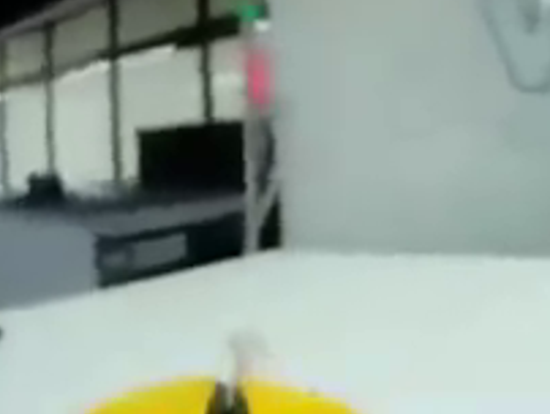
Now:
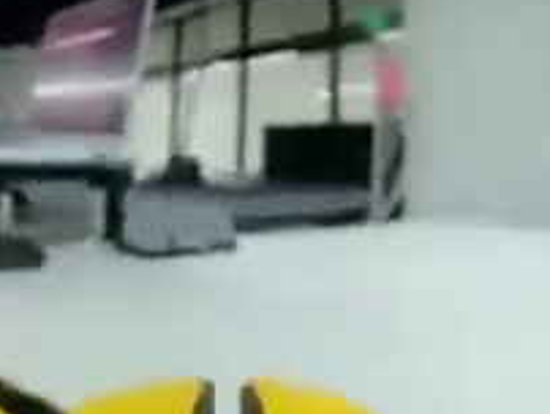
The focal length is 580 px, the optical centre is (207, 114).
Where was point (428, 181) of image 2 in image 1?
[302, 186]
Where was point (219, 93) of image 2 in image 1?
[92, 97]
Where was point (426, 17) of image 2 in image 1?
[293, 9]
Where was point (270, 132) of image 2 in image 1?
[143, 136]
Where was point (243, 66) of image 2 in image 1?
[114, 67]
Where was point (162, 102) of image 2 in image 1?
[36, 109]
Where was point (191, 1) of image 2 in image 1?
[60, 2]
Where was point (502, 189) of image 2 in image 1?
[385, 184]
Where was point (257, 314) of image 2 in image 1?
out of view
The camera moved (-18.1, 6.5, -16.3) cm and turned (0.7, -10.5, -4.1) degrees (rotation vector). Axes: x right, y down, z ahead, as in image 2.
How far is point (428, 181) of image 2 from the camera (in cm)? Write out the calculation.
Same point in image 1: (302, 186)
Lens distortion: too large to triangulate
Depth: about 289.1 cm
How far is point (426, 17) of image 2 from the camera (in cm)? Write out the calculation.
Same point in image 1: (293, 9)
Lens distortion: too large to triangulate
Depth: about 298.7 cm
